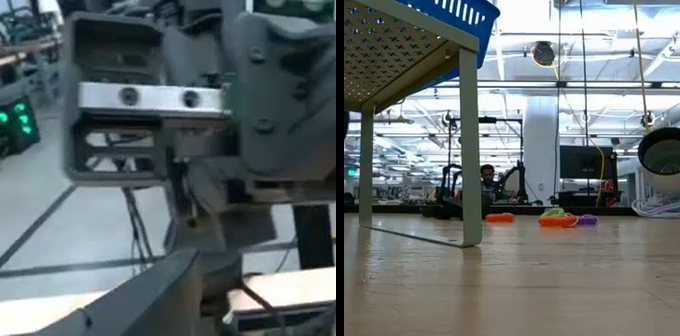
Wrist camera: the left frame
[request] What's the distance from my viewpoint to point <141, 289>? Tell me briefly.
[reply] Somewhere near 8.7 cm.
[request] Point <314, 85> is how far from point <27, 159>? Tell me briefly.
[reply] About 472.9 cm apart.
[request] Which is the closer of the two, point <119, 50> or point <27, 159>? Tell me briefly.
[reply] Closer: point <119, 50>
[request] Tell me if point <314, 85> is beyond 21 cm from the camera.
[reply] no
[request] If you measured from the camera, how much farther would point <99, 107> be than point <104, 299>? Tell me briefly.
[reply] Looks like 8.0 cm.
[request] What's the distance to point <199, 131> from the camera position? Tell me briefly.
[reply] Close to 17.7 cm.
